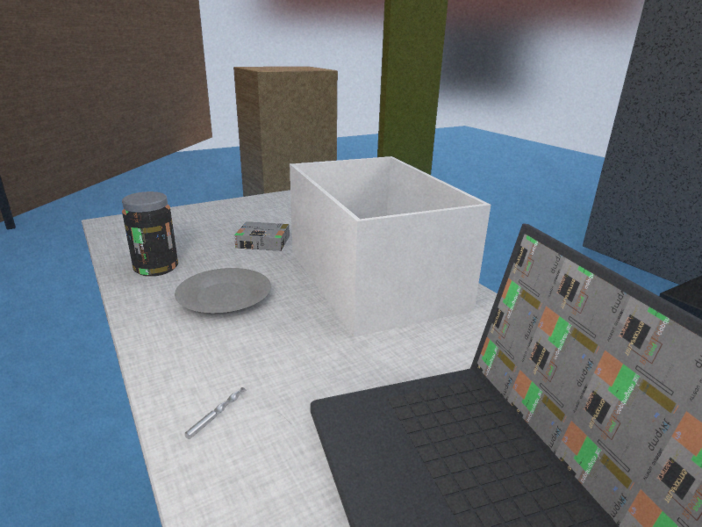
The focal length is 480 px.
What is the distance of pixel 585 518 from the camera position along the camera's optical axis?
0.401 meters

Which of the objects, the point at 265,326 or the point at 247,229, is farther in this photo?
the point at 247,229

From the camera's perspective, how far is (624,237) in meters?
2.593

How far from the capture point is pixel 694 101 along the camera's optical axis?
2.181 metres

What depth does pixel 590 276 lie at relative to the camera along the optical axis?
16.88 inches

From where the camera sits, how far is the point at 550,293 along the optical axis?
471 millimetres

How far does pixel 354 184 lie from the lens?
891 millimetres

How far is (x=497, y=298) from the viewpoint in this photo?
0.546m

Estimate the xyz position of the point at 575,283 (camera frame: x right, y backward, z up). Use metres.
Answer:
(0.209, -0.444, -0.018)

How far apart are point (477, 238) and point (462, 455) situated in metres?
0.314

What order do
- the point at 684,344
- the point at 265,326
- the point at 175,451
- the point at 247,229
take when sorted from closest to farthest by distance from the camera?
the point at 684,344
the point at 175,451
the point at 265,326
the point at 247,229

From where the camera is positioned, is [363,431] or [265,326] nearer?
[363,431]

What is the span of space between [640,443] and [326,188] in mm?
632

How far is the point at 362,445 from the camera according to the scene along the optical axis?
468mm

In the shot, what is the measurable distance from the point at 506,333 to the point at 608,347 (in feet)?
0.424

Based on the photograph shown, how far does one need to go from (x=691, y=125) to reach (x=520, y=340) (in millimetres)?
2322

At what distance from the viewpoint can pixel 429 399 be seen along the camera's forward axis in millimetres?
529

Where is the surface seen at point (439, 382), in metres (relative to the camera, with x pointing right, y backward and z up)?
(0.103, -0.557, -0.139)

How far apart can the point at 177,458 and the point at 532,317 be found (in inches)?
15.02

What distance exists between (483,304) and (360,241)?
263 mm

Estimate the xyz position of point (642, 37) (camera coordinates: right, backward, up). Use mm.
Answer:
(1417, -2311, 1097)

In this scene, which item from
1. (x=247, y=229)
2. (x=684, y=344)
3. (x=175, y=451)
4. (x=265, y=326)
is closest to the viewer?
(x=684, y=344)
